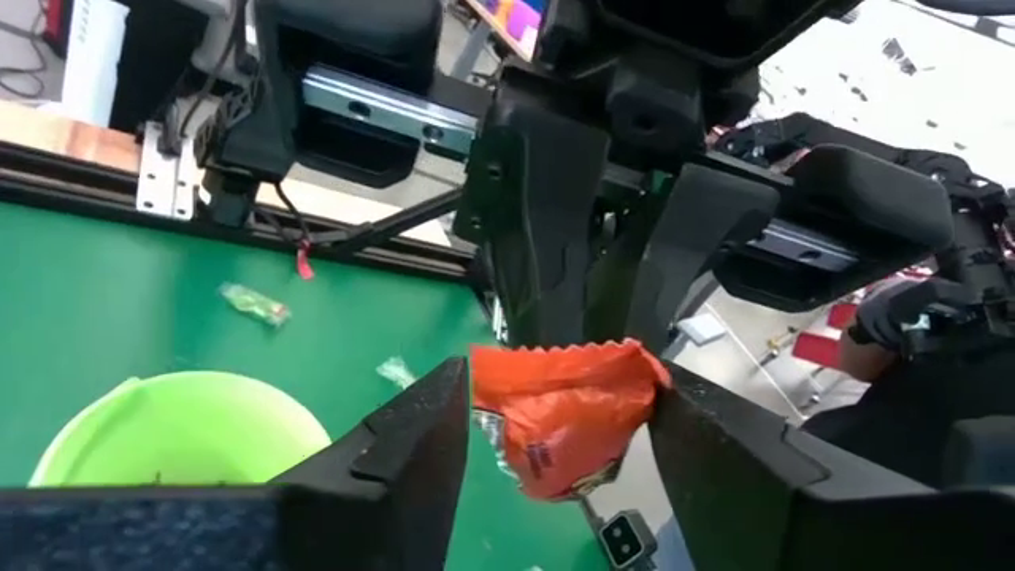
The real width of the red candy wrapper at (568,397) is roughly 0.031 m.
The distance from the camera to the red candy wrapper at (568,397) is 0.091 m.
